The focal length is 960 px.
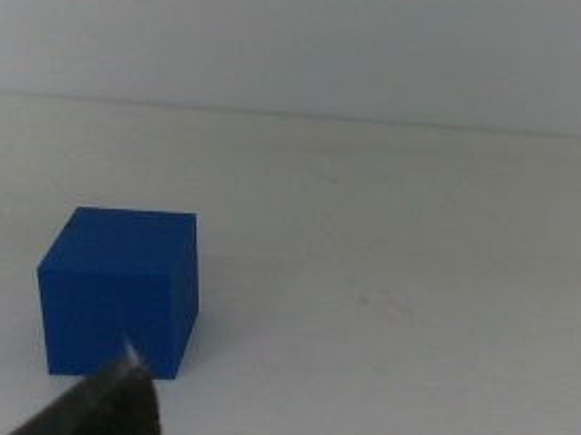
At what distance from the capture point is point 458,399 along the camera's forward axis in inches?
15.53

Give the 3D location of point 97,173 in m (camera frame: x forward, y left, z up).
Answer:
(0.576, 0.111, 0.026)

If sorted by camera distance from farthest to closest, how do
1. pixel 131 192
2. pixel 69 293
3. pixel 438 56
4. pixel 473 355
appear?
pixel 438 56
pixel 131 192
pixel 473 355
pixel 69 293

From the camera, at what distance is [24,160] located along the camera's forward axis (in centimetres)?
58.8

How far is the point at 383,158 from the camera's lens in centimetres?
60.5

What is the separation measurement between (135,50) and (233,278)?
240mm

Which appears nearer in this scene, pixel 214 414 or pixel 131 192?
pixel 214 414

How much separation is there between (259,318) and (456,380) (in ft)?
0.312

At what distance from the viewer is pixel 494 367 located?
1.357ft

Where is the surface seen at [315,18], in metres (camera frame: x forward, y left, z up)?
(0.625, -0.016, 0.130)

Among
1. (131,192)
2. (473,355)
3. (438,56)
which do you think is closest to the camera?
(473,355)

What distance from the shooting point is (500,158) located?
2.001 feet

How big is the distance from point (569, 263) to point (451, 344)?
10.1 centimetres

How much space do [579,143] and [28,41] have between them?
1.230 ft

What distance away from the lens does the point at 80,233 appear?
406 mm

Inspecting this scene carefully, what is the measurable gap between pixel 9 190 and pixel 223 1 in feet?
0.601

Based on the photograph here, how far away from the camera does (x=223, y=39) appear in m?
0.641

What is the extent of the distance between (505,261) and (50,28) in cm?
34.6

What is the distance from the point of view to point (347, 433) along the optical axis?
14.85 inches

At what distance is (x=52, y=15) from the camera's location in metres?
0.650

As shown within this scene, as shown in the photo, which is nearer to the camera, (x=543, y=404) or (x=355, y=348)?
(x=543, y=404)

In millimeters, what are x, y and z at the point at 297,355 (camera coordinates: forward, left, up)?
(421, -3, -59)

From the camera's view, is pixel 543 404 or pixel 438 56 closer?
pixel 543 404
